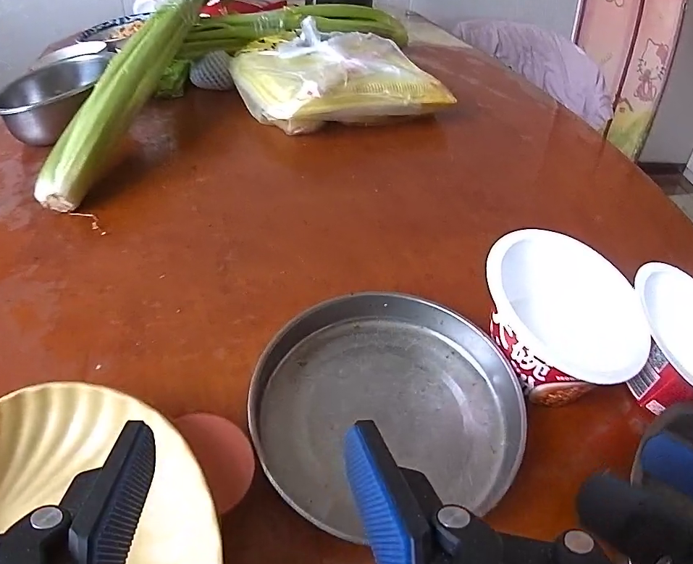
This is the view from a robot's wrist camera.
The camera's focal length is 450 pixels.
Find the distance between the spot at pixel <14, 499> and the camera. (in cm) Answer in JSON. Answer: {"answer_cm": 14.3}
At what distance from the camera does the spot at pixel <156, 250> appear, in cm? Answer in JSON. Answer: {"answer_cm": 28.9}
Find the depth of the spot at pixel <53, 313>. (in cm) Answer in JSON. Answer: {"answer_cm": 24.1}
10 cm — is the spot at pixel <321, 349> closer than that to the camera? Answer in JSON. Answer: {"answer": false}
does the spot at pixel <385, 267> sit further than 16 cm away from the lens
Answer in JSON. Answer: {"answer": true}
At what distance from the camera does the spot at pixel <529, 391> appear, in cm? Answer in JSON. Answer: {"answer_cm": 22.7}
